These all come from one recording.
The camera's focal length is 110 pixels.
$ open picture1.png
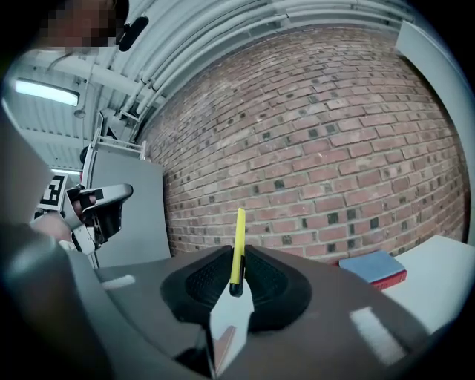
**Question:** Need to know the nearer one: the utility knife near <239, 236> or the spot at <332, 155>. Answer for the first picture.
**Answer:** The utility knife near <239, 236>.

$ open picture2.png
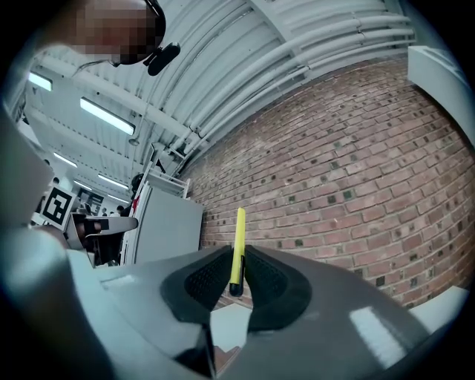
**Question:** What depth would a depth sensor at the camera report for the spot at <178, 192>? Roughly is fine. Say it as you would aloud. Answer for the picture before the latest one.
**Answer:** Seventy-seven centimetres.

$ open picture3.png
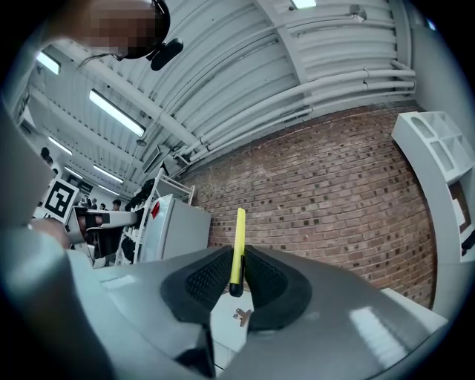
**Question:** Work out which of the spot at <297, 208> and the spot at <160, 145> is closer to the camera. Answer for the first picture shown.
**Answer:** The spot at <297, 208>.

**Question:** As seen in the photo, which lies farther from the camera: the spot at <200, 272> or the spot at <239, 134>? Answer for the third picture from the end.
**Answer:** The spot at <239, 134>.

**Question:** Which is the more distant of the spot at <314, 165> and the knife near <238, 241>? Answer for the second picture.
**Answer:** The spot at <314, 165>.

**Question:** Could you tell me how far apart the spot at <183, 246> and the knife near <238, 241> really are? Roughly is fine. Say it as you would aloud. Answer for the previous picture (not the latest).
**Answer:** Ninety centimetres.

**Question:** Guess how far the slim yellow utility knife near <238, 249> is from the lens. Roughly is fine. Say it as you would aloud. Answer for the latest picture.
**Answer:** Eleven centimetres.

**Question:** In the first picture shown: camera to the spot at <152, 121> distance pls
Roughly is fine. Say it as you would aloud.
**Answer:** One hundred thirty centimetres.

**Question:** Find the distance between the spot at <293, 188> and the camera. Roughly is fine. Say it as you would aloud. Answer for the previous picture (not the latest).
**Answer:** Sixty-one centimetres.

